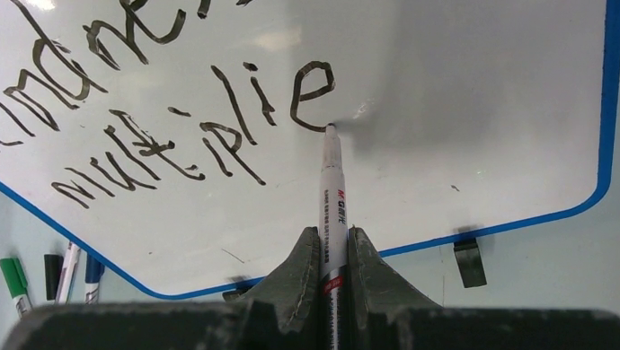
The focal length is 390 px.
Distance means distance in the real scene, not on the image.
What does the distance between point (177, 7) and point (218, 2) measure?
0.052 ft

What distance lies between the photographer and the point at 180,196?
0.699 ft

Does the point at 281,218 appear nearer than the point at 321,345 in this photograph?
No

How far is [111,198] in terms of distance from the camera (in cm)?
21.9

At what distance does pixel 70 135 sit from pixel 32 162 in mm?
34

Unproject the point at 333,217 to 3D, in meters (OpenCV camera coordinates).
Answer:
(0.008, 0.015, 0.131)

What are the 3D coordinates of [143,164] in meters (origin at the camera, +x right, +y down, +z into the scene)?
(-0.083, -0.005, 0.199)

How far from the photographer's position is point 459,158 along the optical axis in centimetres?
17.6

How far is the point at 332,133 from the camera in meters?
0.17

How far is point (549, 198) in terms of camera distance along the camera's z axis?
0.19 m

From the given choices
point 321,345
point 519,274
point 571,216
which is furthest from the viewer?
point 519,274

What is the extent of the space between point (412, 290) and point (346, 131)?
10.0 cm

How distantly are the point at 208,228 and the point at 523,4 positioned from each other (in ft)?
0.62

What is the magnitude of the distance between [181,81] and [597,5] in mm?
157

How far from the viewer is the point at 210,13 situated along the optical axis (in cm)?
14.5

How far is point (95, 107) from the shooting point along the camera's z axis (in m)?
0.18

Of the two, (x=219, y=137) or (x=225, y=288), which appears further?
(x=225, y=288)

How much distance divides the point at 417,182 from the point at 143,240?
0.551 ft

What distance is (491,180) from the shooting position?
18.3 cm

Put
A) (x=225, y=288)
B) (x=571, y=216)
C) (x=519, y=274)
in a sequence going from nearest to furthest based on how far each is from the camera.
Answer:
(x=571, y=216) < (x=519, y=274) < (x=225, y=288)

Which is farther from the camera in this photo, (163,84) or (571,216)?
(571,216)

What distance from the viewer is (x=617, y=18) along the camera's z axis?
128mm

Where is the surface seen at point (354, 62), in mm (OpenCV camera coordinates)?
(18, -44, 151)
